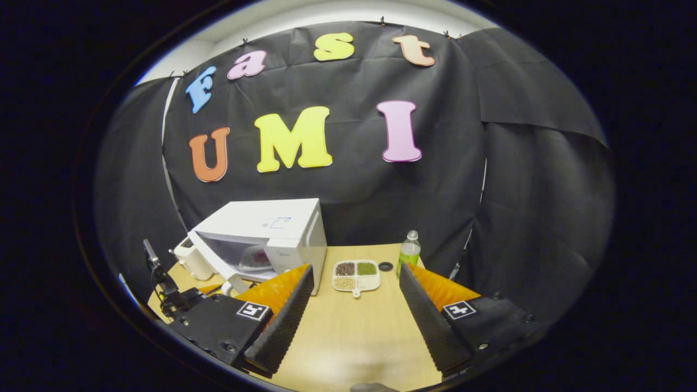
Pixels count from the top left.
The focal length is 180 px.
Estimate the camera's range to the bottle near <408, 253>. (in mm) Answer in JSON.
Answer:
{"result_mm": 461}
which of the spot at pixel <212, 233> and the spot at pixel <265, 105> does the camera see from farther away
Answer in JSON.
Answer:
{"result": "spot at pixel <265, 105>"}
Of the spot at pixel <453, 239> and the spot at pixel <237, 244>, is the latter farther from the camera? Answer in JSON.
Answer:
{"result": false}
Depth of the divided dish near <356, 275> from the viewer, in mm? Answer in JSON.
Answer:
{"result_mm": 555}
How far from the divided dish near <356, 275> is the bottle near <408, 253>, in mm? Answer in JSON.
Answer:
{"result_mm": 211}
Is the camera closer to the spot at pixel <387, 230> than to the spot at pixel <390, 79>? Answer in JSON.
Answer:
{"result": false}
